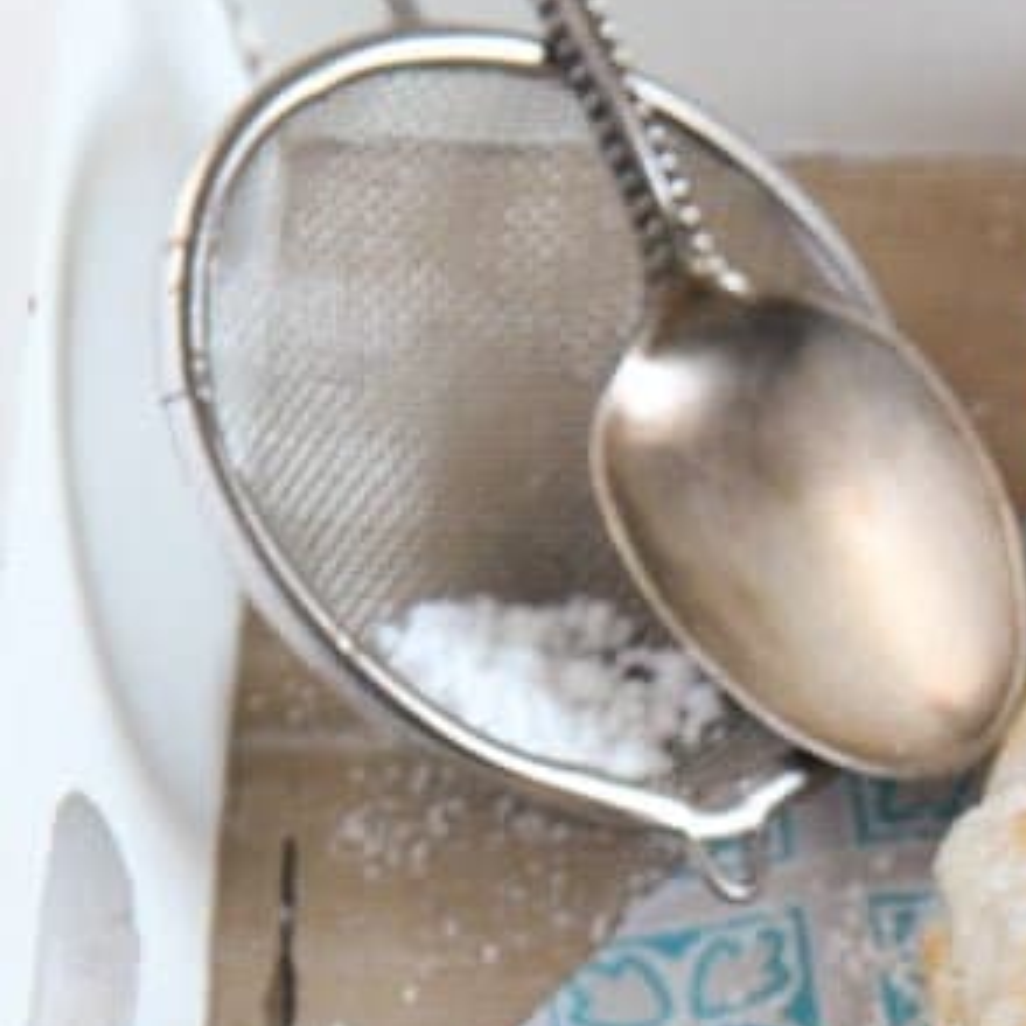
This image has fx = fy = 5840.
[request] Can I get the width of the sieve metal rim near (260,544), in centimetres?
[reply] I'd put it at 9 cm.
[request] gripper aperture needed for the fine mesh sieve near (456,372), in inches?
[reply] About 4 in, judging by the image.
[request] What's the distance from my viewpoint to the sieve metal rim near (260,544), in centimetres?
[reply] It's roughly 53 cm from the lens.
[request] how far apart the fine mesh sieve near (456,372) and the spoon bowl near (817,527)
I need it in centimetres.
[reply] 4 cm
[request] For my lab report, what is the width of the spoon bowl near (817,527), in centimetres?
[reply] Roughly 3 cm.
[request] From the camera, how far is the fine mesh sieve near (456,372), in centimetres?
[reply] About 57 cm.
